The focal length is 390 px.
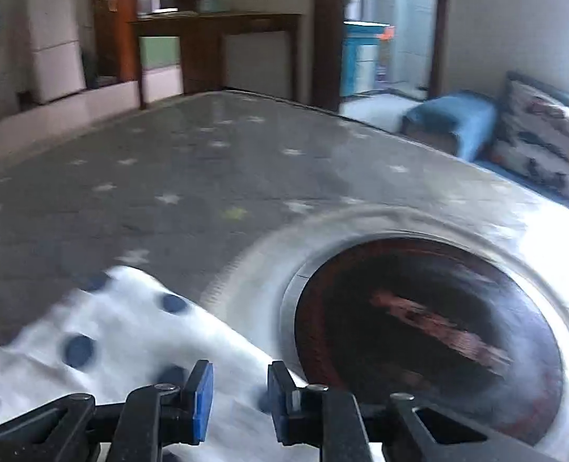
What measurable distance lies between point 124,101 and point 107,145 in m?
3.267

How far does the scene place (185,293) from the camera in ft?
0.920

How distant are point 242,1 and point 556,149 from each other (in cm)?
217.3

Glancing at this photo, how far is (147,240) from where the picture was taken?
0.336 metres

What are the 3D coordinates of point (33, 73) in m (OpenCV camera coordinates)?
(-2.372, -1.649, 3.020)

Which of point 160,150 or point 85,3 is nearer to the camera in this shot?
point 160,150

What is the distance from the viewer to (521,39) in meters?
1.499

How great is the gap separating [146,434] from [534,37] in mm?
2141

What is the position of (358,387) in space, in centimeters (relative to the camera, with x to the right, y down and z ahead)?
(4.5, 9.1, 21.4)

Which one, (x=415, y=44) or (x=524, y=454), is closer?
(x=524, y=454)

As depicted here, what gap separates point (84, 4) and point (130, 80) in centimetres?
108.7

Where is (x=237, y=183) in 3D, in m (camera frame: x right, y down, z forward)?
(-0.051, -0.053, 0.431)

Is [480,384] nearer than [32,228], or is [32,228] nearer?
[480,384]

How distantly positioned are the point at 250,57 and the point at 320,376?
266.5cm

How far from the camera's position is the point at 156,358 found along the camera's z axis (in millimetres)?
183

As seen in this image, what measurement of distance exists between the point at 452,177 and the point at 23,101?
162.89 inches

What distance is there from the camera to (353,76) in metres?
3.084

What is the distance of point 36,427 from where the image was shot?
0.062 metres

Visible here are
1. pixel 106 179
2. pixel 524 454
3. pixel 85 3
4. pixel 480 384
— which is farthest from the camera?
pixel 85 3

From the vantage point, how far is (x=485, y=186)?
19.12 inches

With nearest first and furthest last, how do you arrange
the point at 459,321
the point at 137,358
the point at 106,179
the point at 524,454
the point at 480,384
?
the point at 524,454, the point at 137,358, the point at 480,384, the point at 459,321, the point at 106,179

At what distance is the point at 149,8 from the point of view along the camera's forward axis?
3.612 meters

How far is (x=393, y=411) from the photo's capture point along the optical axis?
0.081m
